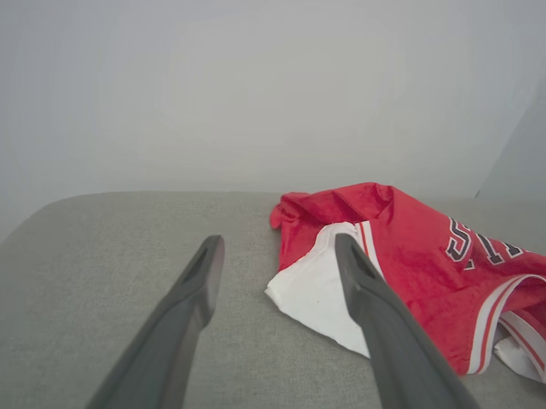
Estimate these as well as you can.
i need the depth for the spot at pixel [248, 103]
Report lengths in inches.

21.8 in

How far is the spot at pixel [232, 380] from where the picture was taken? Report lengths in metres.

0.222 m

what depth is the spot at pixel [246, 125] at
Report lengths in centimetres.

57.6 cm

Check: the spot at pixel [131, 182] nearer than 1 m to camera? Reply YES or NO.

YES

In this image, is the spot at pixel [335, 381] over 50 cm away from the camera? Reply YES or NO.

NO

